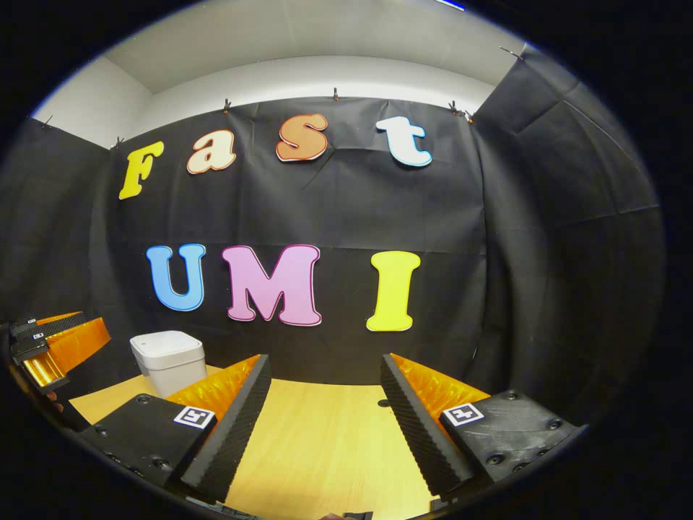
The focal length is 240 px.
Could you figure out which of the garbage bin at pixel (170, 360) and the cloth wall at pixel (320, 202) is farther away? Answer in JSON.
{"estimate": "cloth wall"}
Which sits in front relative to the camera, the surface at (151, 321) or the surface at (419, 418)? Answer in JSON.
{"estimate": "surface at (419, 418)"}
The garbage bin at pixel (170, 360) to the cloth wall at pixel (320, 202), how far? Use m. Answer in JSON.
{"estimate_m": 0.711}
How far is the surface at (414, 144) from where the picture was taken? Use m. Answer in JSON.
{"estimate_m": 0.735}
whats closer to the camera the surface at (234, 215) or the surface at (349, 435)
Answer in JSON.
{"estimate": "surface at (349, 435)"}
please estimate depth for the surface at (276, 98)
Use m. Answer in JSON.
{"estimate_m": 0.768}
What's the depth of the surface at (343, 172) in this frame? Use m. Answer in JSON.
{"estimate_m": 0.744}
